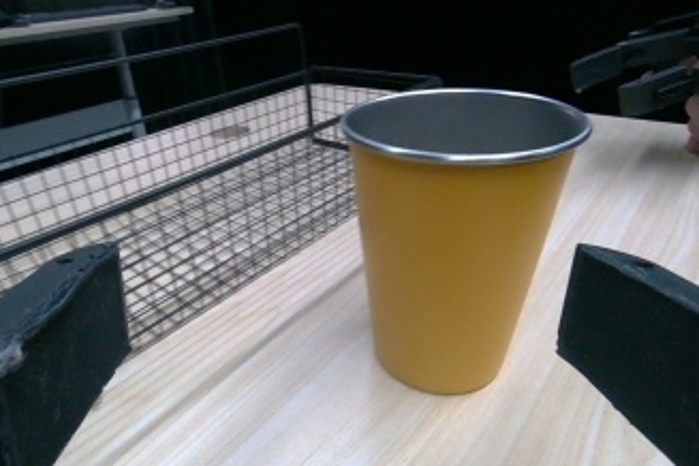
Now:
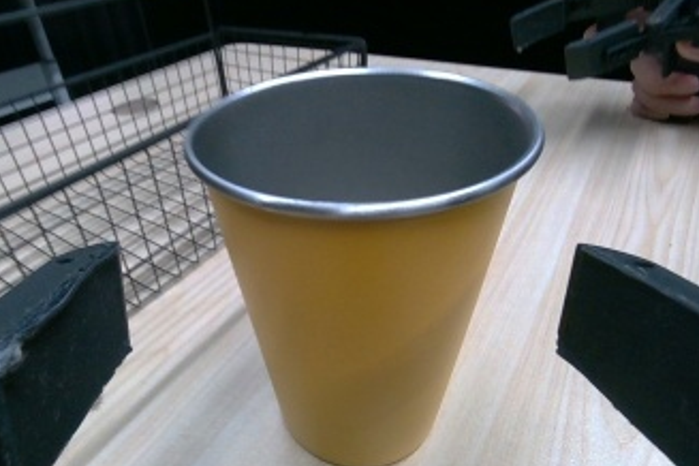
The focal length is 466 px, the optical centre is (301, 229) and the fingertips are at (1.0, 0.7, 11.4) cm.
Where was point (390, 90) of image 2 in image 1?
[473, 104]
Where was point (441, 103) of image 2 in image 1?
[512, 112]
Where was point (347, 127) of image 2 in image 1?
[438, 130]
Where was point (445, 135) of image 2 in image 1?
[515, 136]
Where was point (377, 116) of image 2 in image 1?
[462, 123]
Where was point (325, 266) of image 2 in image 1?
[432, 200]
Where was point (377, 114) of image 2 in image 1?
[462, 121]
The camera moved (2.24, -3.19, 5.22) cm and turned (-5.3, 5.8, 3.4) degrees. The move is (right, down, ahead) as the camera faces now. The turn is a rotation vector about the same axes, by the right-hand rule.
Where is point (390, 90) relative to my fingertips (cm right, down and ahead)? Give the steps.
In image 1: (473, 104)
Lens distortion: small
Corrected for the turn = (473, 104) rotated by (5.3, -5.8, -3.4) degrees = (417, 52)
Shift in y = 52 - 90 = -38 px
Pixels from centre = 52 - 229 = -177 px
Depth = (focal length * move down - pixels from centre * move ahead) / shift = (466 * (-3.19) - (-177) * 5.22) / (-38) = (-1486.54 - (-923.94)) / (-38) = -562.6 / (-38) = 14.8 cm
Right of the camera = (x - centre x) * depth / focal length = (390 - 301) * 14.8 / 466 = 2.8 cm
Down from the camera = (y - centre y) * depth / focal length = (90 - 229) * 14.8 / 466 = -4.4 cm
From the fingertips = (right, down, depth) - fingertips = (2.8, -4.4, 14.8) - (1.0, 0.7, 11.4) = (1.8, -5.1, 3.4) cm
If I closed now, would that point be between the fingertips? no
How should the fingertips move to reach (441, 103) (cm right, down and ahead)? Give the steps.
In image 1: (512, 112)
Lens distortion: small
Corrected for the turn = (512, 112) rotated by (5.3, -5.8, -3.4) degrees = (454, 60)
Shift in y = 60 - 103 = -43 px
Pixels from centre = 60 - 229 = -169 px
Depth = (focal length * move down - pixels from centre * move ahead) / shift = (466 * (-3.19) - (-169) * 5.22) / (-43) = (-1486.54 - (-882.18)) / (-43) = -604.36 / (-43) = 14.1 cm
Right of the camera = (x - centre x) * depth / focal length = (441 - 301) * 14.1 / 466 = 4.2 cm
Down from the camera = (y - centre y) * depth / focal length = (103 - 229) * 14.1 / 466 = -3.8 cm
From the fingertips = (right, down, depth) - fingertips = (4.2, -3.8, 14.1) - (1.0, 0.7, 11.4) = (3.2, -4.5, 2.7) cm
If I closed now, would that point be between the fingertips? no
